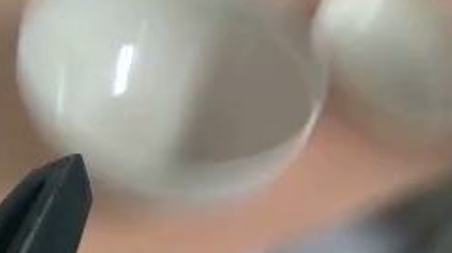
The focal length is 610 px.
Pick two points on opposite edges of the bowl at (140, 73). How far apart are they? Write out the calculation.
Actual size: about 13.2 cm
Edge pixels: (23, 23), (303, 143)
Apparent size = sqrt((303 - 23)^2 + (143 - 23)^2) = 305 px
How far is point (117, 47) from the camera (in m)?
0.320
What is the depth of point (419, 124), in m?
0.387
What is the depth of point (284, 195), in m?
0.349
